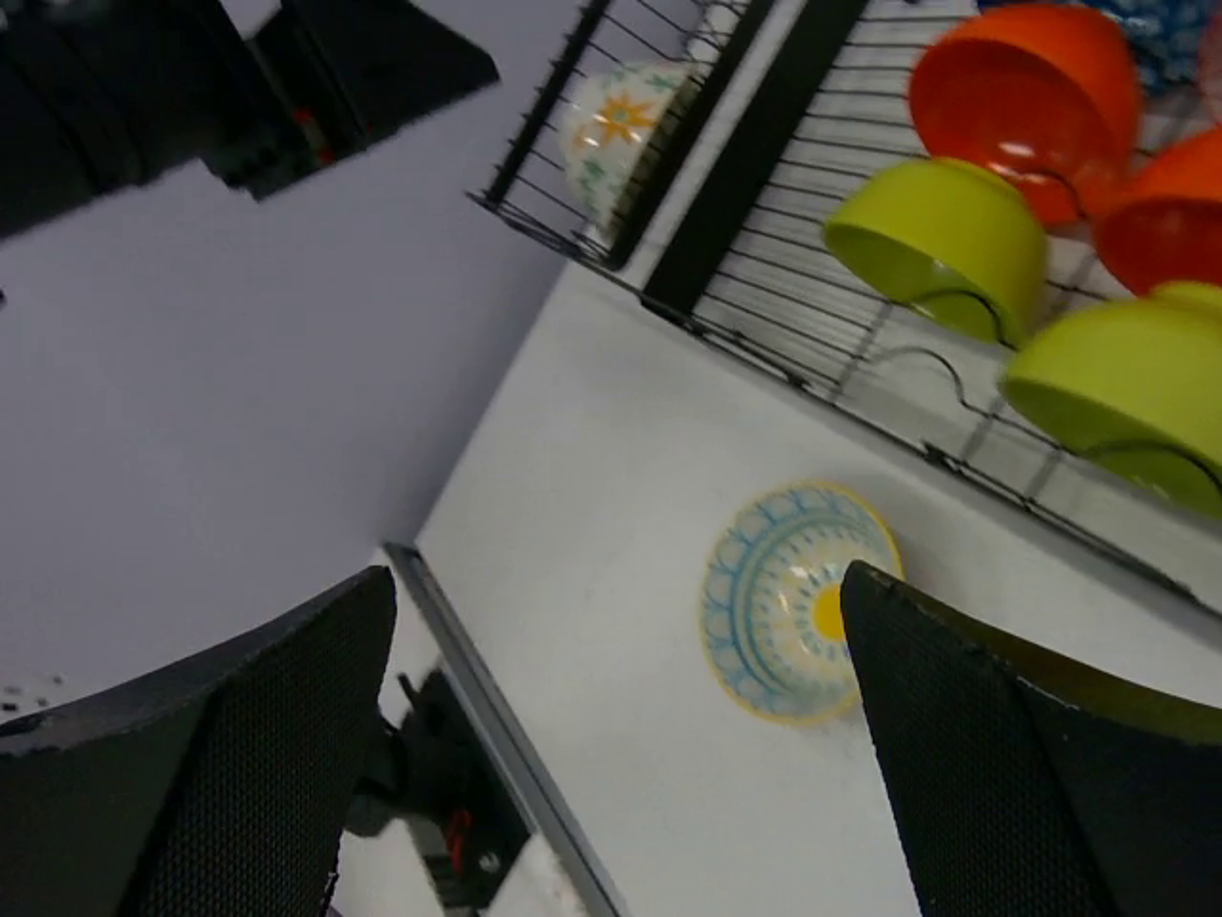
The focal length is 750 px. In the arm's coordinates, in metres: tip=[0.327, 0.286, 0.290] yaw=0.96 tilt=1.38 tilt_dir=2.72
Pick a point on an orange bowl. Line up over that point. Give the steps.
Orange bowl: at (1024, 94)
Spot straight below the gripper: (1048, 696)
Error right in the picture ≈ 0.067 m, ignoring height (the point only appears left of the landing spot because of the viewpoint)
Error up in the picture ≈ 0.253 m
Picture right, in the arm's axes = (cos(yaw), sin(yaw)) = (cos(0.96), sin(0.96)) = (0.574, 0.819)
Picture up, in the arm's axes = (-sin(yaw), cos(yaw)) = (-0.819, 0.574)
Move = error right * picture right + error up * picture up = 0.067 * (0.574, 0.819) + 0.253 * (-0.819, 0.574) = (-0.169, 0.200) m
Goal = tip + move = (0.327, 0.286) + (-0.169, 0.200) = (0.158, 0.486) m
Distance to move = sqrt((-0.169)^2 + 0.200^2) = 0.262 m
Lined up to begin with (within 0.02 m)? 0.262 >= 0.02, so no
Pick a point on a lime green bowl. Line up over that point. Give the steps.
Lime green bowl: at (940, 234)
Spot straight below the gripper: (1048, 696)
Error right in the picture ≈ 0.027 m, ignoring height (the point only appears left of the landing spot because of the viewpoint)
Error up in the picture ≈ 0.175 m
Picture right, in the arm's axes = (cos(yaw), sin(yaw)) = (cos(0.96), sin(0.96)) = (0.574, 0.819)
Picture up, in the arm's axes = (-sin(yaw), cos(yaw)) = (-0.819, 0.574)
Move = error right * picture right + error up * picture up = 0.027 * (0.574, 0.819) + 0.175 * (-0.819, 0.574) = (-0.128, 0.123) m
Goal = tip + move = (0.327, 0.286) + (-0.128, 0.123) = (0.199, 0.409) m
Distance to move = sqrt((-0.128)^2 + 0.123^2) = 0.178 m
Lined up to begin with (within 0.02 m)? 0.178 >= 0.02, so no
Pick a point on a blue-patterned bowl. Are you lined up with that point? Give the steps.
Blue-patterned bowl: at (770, 597)
Spot straight below the gripper: (1048, 696)
Error right in the picture ≈ -0.134 m
Error up in the picture ≈ 0.067 m
Picture right, in the arm's axes = (cos(yaw), sin(yaw)) = (cos(0.96), sin(0.96)) = (0.574, 0.819)
Picture up, in the arm's axes = (-sin(yaw), cos(yaw)) = (-0.819, 0.574)
Move = error right * picture right + error up * picture up = -0.134 * (0.574, 0.819) + 0.067 * (-0.819, 0.574) = (-0.132, -0.071) m
Goal = tip + move = (0.327, 0.286) + (-0.132, -0.071) = (0.195, 0.215) m
Distance to move = sqrt((-0.132)^2 + (-0.071)^2) = 0.150 m
Lined up (within 0.02 m)? 0.150 >= 0.02, so no
